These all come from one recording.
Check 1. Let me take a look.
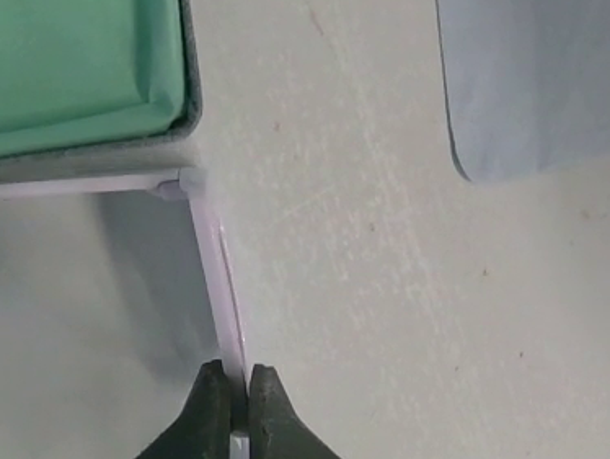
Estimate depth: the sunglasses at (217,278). It's about 16.1cm away.
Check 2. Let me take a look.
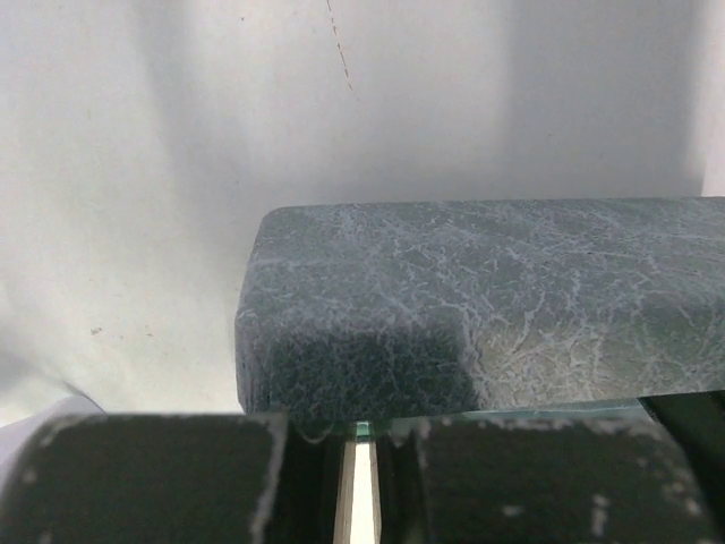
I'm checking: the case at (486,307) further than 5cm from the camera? yes
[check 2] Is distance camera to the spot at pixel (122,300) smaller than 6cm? no
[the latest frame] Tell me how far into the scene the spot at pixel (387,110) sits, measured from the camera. Roughly 13.0cm from the viewpoint.
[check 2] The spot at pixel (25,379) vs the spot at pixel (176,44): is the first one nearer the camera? no
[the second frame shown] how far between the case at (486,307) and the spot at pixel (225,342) approx 10.6cm
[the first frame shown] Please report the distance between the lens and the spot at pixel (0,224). Roughly 15.3cm.
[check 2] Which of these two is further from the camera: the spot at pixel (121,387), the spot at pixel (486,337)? I'd go with the spot at pixel (121,387).
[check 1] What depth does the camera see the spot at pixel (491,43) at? The depth is 19.3cm.
